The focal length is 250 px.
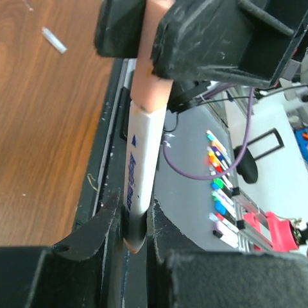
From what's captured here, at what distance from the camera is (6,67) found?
30.8cm

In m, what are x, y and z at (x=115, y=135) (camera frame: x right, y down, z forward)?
(-0.067, -0.032, 0.439)

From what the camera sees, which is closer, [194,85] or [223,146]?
[194,85]

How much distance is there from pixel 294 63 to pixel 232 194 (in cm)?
71.6

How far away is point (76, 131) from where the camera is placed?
0.368m

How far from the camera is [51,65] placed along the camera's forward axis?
373 mm

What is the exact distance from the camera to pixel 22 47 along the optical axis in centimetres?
33.8

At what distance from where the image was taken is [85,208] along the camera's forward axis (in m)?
0.344

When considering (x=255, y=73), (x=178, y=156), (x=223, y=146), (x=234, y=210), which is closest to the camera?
(x=255, y=73)

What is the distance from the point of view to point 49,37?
386 mm

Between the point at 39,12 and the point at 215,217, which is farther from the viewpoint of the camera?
the point at 215,217

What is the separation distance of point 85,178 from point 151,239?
0.292 metres

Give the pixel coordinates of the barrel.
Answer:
(140,160)

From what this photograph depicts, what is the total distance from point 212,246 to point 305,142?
2.320m

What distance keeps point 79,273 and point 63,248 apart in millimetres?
26

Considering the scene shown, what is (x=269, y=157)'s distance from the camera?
2421mm

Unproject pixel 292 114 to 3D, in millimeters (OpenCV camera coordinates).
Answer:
(1502, -427, 2712)

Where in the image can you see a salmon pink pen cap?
(153, 83)

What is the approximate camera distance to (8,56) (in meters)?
0.315
